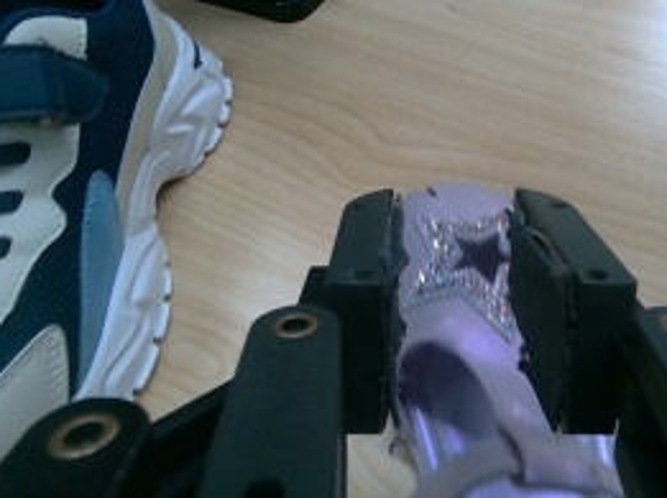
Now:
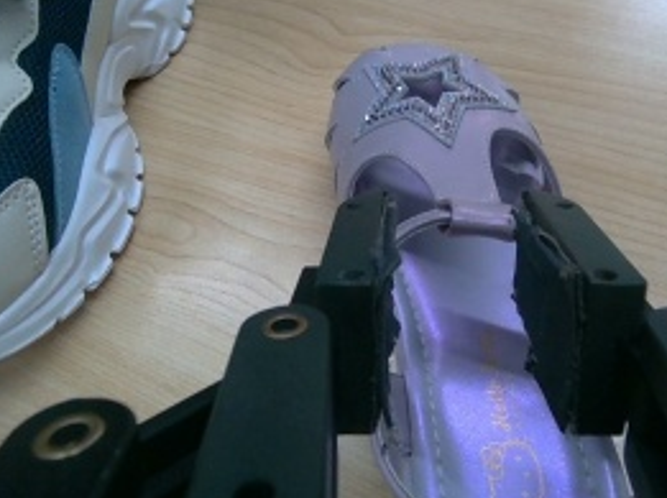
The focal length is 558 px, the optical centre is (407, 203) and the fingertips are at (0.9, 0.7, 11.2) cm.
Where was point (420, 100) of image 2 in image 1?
[476, 274]
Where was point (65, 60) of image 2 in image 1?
[101, 188]
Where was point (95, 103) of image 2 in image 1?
[127, 224]
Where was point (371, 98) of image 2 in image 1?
[422, 259]
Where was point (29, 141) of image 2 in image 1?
[58, 284]
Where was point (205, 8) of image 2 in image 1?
[243, 102]
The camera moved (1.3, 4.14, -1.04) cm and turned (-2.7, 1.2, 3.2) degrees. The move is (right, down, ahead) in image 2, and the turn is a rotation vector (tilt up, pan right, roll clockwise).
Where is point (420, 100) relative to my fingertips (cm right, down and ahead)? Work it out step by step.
Same point in image 1: (476, 274)
Lens distortion: small
With the camera's turn undone = (476, 274) rotated by (2.7, -1.2, -3.2) degrees = (467, 244)
Parallax in y = 244 - 100 = 144 px
Pixels from centre = 244 - 203 = 41 px
Depth = (focal length * move down - pixels from centre * move ahead) / parallax = (558 * 4.14 - 41 * (-1.04)) / 144 = (2310.12 - (-42.64)) / 144 = 2352.76 / 144 = 16.3 cm
Right of the camera = (x - centre x) * depth / focal length = (420 - 407) * 16.3 / 558 = 0.4 cm
Down from the camera = (y - centre y) * depth / focal length = (100 - 203) * 16.3 / 558 = -3.0 cm
Offset = (right, down, depth) - fingertips = (0.4, -3.0, 16.3) - (0.9, 0.7, 11.2) = (-0.5, -3.7, 5.1) cm
Would the fingertips close on that exact spot? no
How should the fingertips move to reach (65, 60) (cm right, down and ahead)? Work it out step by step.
Same point in image 1: (101, 188)
Lens distortion: small
With the camera's turn undone = (101, 188) rotated by (2.7, -1.2, -3.2) degrees = (84, 179)
Parallax in y = 179 - 60 = 119 px
Pixels from centre = 179 - 203 = -24 px
Depth = (focal length * move down - pixels from centre * move ahead) / parallax = (558 * 4.14 - (-24) * (-1.04)) / 119 = (2310.12 - 24.96) / 119 = 2285.16 / 119 = 19.2 cm
Right of the camera: about -11.9 cm
Down from the camera: about -5.0 cm
Offset = (right, down, depth) - fingertips = (-11.9, -5.0, 19.2) - (0.9, 0.7, 11.2) = (-12.8, -5.7, 8.0) cm
Would the fingertips close on that exact spot? no
